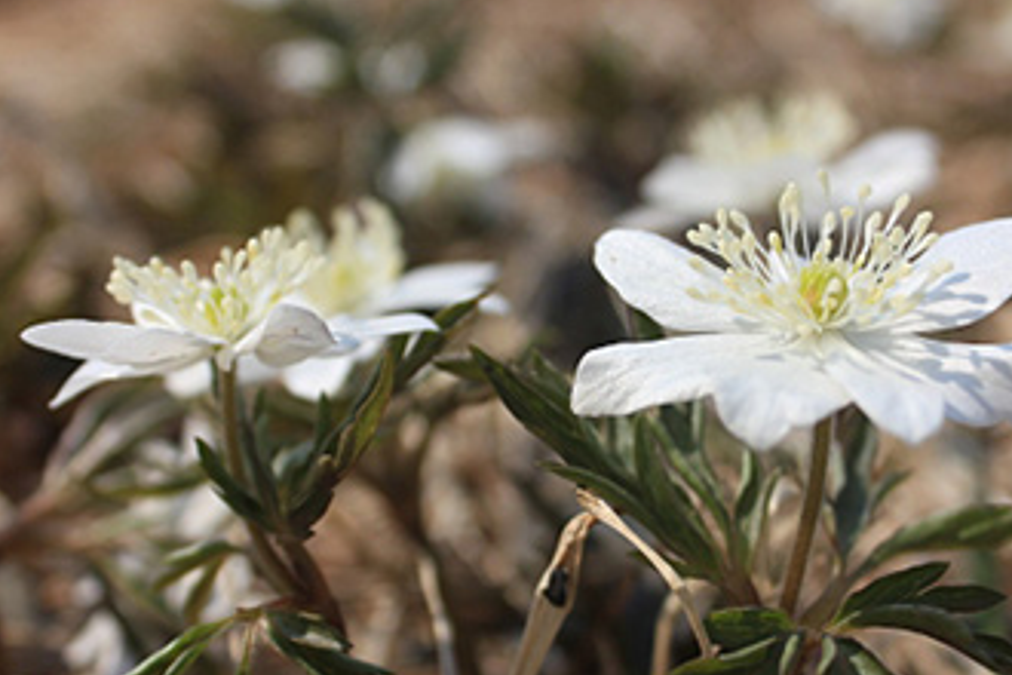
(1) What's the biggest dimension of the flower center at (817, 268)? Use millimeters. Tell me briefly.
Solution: I make the flower center at (817, 268) about 16 millimetres.
